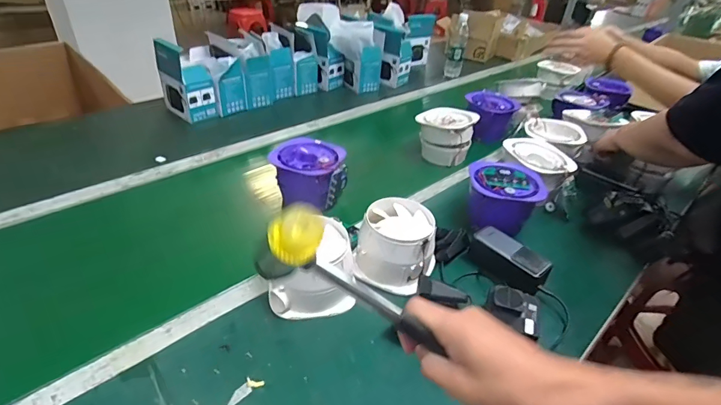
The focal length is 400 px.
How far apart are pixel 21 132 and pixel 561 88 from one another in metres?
1.653

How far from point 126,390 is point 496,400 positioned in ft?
1.463

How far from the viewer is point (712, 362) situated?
1151mm

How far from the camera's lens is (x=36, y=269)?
0.652 metres

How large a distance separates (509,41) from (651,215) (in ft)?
3.803

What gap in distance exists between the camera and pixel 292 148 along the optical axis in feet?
2.732

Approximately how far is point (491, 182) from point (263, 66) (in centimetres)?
74.0

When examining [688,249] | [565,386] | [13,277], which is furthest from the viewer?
[688,249]

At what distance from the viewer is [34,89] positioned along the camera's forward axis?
1.420 meters

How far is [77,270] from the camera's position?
0.686 meters

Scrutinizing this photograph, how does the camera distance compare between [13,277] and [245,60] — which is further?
[245,60]

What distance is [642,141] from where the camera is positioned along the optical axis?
2.360ft

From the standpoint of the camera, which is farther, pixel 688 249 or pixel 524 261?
pixel 688 249

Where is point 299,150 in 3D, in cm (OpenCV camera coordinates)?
(-12.7, -10.7, 83.1)

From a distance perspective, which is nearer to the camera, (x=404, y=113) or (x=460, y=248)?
(x=460, y=248)

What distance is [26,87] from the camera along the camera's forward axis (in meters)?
1.398

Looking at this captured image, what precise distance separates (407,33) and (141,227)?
3.733ft

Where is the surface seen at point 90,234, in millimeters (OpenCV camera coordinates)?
(-473, 57, 706)

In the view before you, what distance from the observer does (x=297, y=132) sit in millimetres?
1093

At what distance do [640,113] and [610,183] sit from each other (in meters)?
0.420

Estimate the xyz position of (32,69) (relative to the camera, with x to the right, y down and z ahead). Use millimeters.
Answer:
(-1136, -461, 1402)

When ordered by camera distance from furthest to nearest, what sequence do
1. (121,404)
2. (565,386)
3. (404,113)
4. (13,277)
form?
(404,113)
(13,277)
(121,404)
(565,386)

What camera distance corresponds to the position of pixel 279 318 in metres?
0.587
